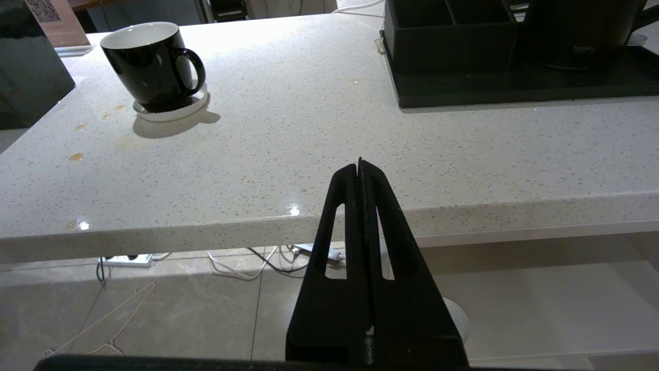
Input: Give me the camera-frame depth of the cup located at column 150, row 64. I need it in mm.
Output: Depth: 381 mm.
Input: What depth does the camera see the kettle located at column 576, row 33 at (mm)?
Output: I'd estimate 432 mm.
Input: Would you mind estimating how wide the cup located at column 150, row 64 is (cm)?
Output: About 8.6 cm.
